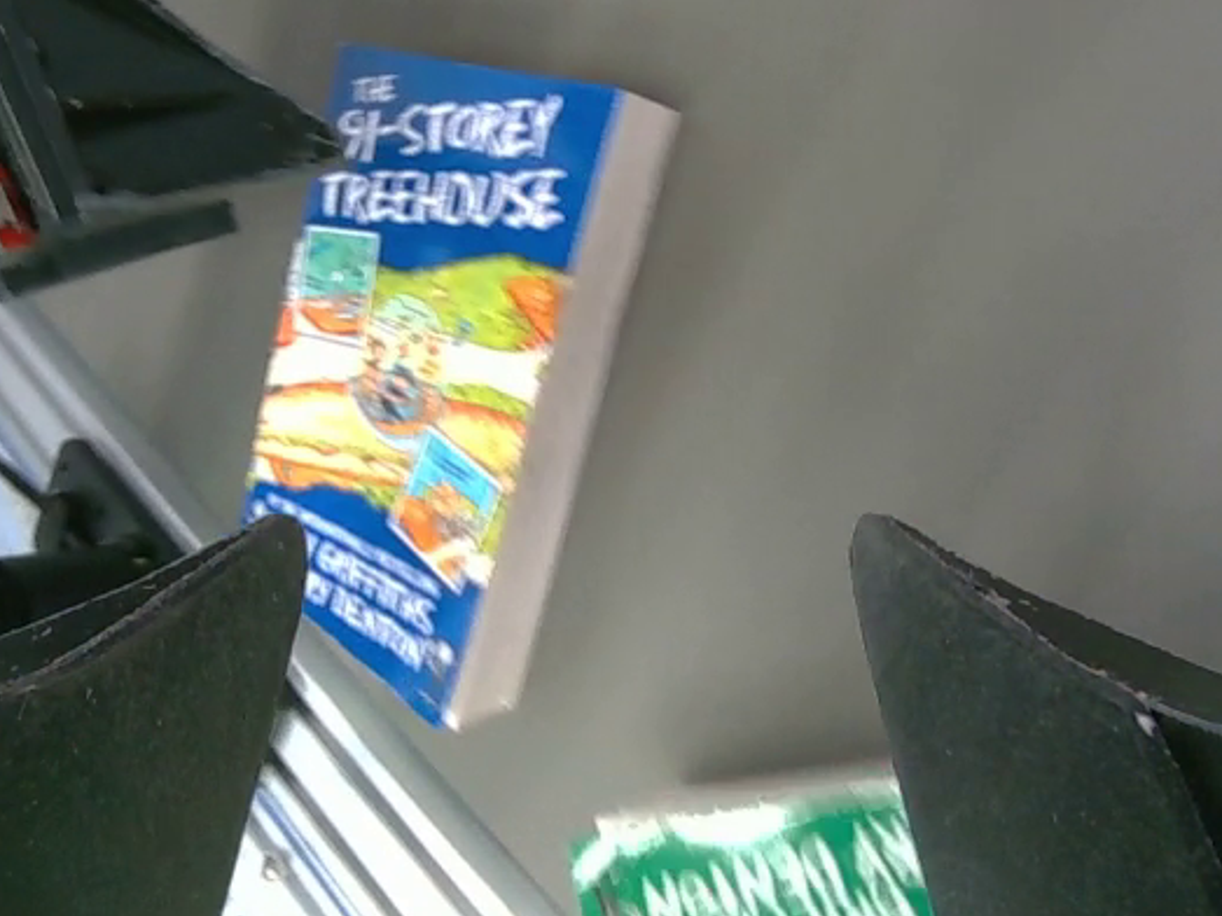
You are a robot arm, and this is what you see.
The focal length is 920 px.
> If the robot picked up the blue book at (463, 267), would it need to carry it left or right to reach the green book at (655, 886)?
right
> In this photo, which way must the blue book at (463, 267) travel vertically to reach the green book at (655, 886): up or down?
down
